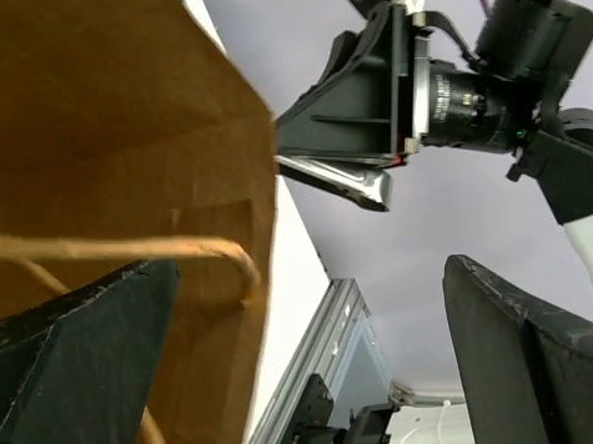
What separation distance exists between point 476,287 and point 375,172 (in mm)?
211

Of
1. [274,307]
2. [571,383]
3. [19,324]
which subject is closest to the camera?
[571,383]

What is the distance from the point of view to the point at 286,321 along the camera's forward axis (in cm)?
65.3

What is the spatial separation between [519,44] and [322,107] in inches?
5.63

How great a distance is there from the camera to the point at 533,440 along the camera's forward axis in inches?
3.29

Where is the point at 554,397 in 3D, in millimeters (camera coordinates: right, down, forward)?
(41, 28, 75)

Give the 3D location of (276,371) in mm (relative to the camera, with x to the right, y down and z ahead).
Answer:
(-24, 187, 621)

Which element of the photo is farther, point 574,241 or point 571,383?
point 574,241

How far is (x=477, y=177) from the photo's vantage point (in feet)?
2.091

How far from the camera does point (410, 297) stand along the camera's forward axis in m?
0.800

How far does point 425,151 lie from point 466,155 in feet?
0.176

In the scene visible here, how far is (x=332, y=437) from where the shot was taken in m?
0.591

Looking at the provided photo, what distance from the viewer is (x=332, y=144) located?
0.298 meters

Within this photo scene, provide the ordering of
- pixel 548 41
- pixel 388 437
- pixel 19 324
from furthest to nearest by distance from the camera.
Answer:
pixel 388 437
pixel 548 41
pixel 19 324

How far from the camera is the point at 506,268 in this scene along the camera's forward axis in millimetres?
700

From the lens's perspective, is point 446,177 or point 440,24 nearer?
point 440,24

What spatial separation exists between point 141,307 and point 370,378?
783mm

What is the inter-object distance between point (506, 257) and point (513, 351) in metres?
0.652

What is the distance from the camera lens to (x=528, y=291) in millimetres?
705

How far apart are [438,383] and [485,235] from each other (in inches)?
13.69

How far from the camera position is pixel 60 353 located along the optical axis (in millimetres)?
91

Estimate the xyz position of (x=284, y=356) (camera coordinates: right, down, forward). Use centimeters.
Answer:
(-1.5, 17.4, 64.2)

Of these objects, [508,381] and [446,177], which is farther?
[446,177]
